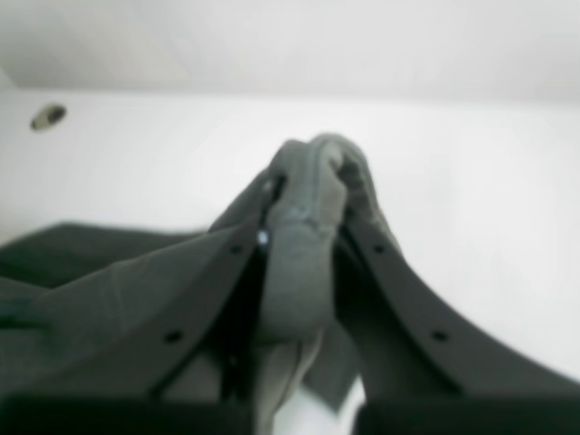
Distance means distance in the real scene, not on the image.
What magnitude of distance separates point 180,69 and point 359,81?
0.32 meters

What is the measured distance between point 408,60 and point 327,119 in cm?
14.1

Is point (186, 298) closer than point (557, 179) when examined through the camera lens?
Yes

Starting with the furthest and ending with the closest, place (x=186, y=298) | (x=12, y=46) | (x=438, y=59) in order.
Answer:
(x=12, y=46) > (x=438, y=59) > (x=186, y=298)

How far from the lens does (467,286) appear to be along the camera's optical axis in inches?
12.61

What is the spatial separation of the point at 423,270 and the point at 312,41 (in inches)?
14.20

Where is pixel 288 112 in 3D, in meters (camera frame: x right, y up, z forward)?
(-0.001, 0.173, 0.546)

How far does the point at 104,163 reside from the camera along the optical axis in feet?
1.82

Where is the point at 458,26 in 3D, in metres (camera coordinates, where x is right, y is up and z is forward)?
(0.216, 0.243, 0.409)

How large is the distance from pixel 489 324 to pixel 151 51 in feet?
2.11

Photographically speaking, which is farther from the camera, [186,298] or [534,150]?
[534,150]

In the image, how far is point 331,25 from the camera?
18.09 inches

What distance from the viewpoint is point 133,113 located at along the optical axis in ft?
2.07

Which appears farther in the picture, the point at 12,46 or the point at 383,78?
the point at 12,46

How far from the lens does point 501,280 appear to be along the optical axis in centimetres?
31.6

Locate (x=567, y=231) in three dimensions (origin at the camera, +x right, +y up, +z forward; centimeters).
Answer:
(29.2, -1.4, 33.0)

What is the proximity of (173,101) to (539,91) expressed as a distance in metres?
0.59

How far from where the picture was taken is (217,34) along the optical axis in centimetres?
52.4

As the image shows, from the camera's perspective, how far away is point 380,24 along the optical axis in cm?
43.7

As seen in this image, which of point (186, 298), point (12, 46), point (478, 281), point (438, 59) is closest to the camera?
point (186, 298)

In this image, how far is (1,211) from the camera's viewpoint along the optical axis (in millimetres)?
534

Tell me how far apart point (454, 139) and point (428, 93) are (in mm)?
92

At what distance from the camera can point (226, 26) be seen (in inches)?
20.08
